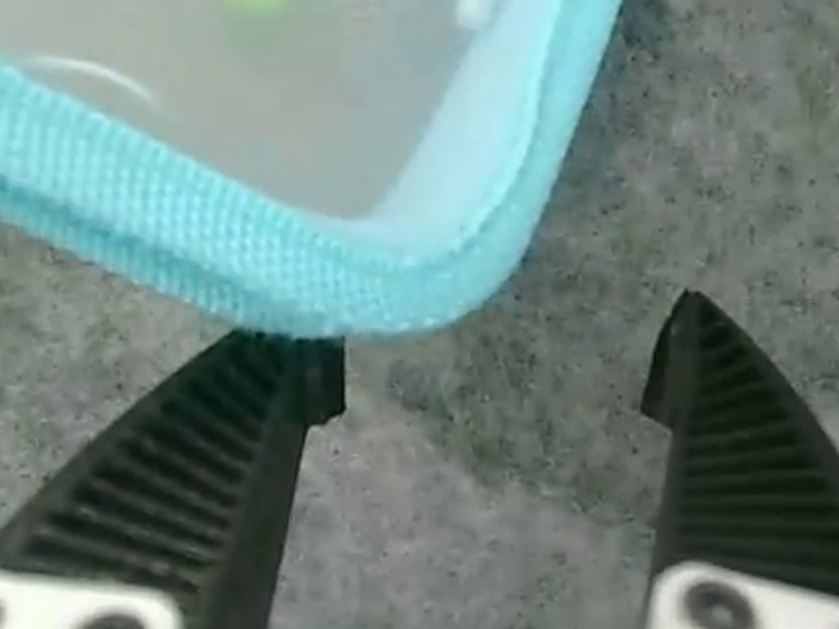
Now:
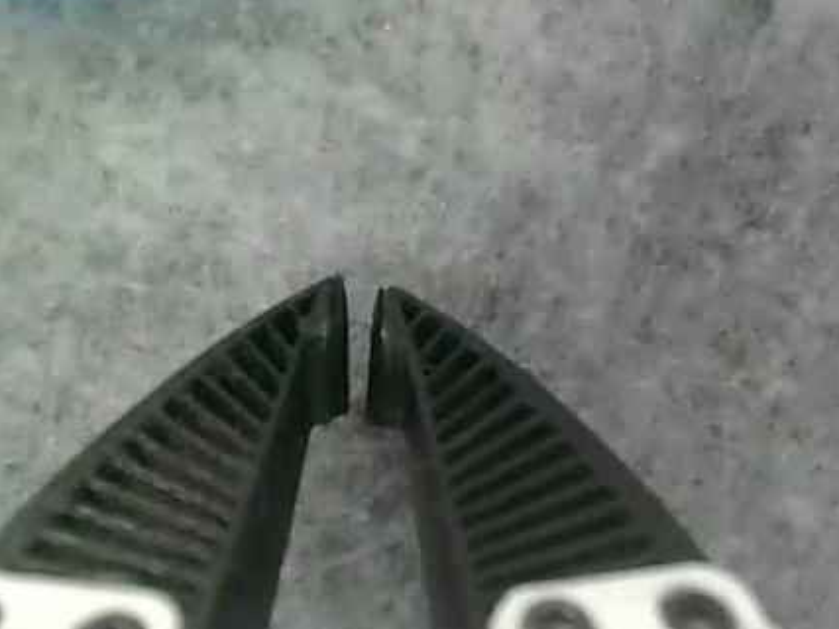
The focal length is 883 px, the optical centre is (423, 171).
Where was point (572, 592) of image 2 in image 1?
on the gripper
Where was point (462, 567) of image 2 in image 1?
on the gripper
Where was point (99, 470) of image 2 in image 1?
on the gripper
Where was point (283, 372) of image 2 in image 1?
on the gripper
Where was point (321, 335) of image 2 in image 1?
on the gripper
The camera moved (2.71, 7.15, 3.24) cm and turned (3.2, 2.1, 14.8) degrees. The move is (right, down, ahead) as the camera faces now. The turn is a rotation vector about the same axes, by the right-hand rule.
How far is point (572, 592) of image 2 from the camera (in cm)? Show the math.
In image 1: it moves with the camera, so can't triangulate
Estimated depth: about 7.7 cm
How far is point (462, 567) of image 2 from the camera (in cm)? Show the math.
In image 1: it moves with the camera, so can't triangulate
Estimated depth: about 8.3 cm
